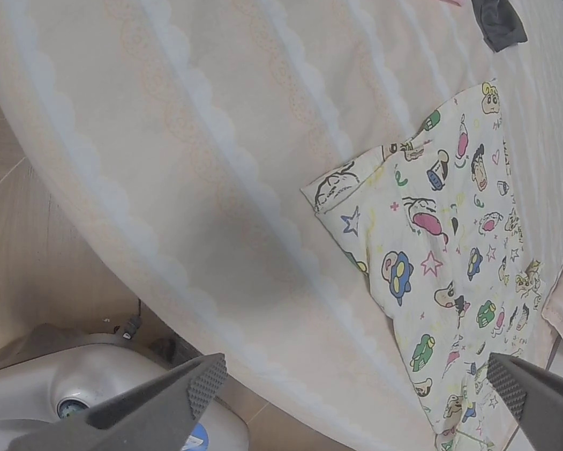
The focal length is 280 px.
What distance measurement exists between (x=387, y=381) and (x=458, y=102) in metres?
0.331

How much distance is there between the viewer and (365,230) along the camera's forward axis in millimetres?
213

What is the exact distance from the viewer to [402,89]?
0.229 m

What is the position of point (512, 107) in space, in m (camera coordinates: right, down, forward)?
(0.361, -0.198, 0.326)

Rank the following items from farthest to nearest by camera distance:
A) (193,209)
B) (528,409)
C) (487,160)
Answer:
1. (487,160)
2. (193,209)
3. (528,409)

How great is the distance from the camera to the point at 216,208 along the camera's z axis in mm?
181

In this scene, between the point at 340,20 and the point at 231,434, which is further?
the point at 231,434

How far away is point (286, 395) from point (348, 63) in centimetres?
29.2

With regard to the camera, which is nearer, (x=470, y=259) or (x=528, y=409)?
(x=528, y=409)

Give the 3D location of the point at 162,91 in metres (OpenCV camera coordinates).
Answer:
(-0.074, -0.078, 0.157)

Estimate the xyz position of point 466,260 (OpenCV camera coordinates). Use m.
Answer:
(0.236, 0.047, 0.305)

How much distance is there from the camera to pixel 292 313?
0.697 ft

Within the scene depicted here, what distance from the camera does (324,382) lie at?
0.773 feet

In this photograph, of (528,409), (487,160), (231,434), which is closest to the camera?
(528,409)

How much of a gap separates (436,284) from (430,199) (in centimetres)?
9.5

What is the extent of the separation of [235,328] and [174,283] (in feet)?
0.176

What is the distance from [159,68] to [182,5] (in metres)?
0.045

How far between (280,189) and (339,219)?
4.8cm

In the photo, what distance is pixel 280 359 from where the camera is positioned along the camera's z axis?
215 mm

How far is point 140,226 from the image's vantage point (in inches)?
6.56

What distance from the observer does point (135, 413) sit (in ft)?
0.188

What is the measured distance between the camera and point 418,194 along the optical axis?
0.229 meters

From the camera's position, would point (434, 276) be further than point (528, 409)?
Yes
